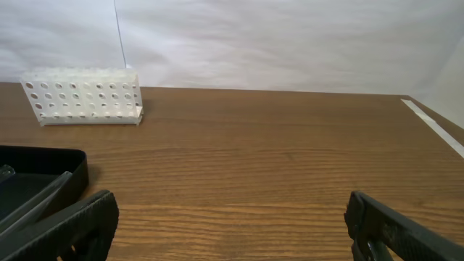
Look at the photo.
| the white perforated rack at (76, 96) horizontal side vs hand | Left. |
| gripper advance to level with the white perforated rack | 29.6 cm. |
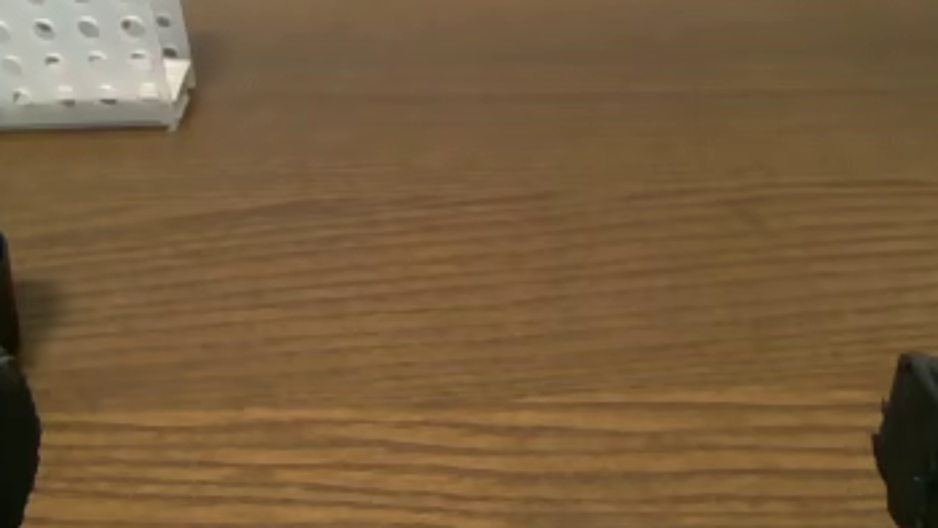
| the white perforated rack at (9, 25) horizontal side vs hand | Left. |
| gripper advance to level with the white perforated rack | 31.1 cm. |
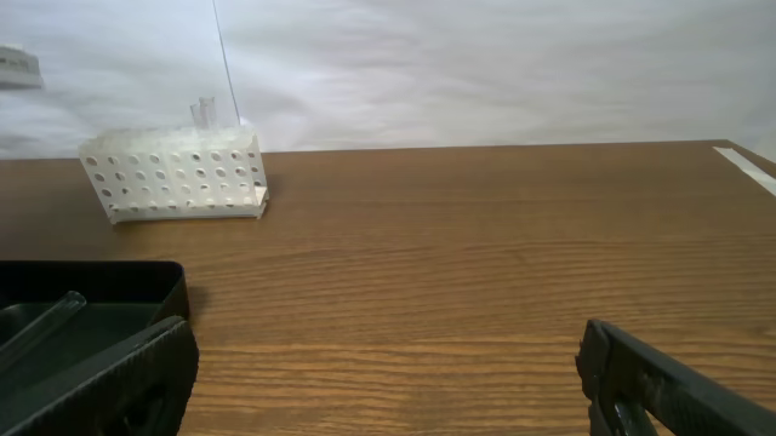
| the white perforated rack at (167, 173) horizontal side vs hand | Left. |
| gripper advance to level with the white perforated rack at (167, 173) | 30.9 cm. |
